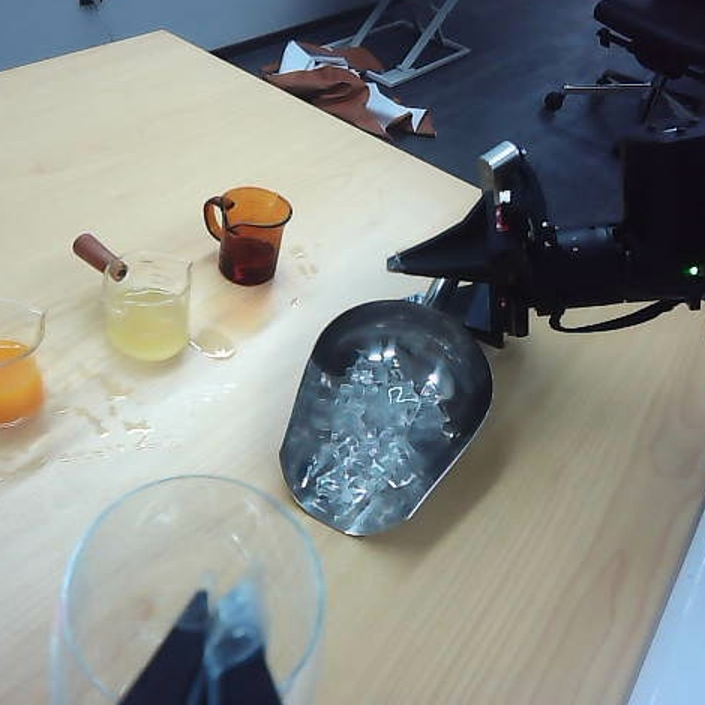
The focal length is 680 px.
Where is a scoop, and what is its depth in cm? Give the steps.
Location: (393, 401)
Edge pixels: (308, 362), (469, 443)
Size in pixels = √((469 − 308)² + (443 − 362)²) = 180 px
Real size ≈ 11.8 cm
Distance from the camera = focal length × real size / size in pixels = 680 × 11.8 / 180 = 44.6 cm
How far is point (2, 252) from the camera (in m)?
0.554
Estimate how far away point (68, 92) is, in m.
0.767
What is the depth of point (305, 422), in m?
0.446
